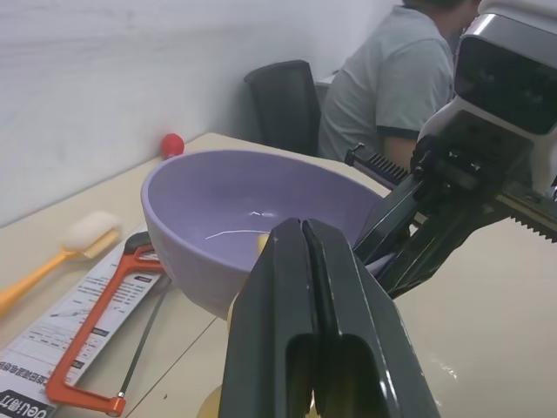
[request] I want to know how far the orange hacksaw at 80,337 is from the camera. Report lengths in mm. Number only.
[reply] 324
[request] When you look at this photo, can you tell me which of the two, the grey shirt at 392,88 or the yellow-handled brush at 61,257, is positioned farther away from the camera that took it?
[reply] grey shirt
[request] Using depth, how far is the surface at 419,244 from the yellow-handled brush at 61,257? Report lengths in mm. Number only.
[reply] 453
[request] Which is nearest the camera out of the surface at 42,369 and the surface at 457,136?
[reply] surface at 457,136
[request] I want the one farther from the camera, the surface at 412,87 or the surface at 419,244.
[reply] surface at 412,87
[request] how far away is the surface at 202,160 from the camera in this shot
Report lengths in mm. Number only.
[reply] 205
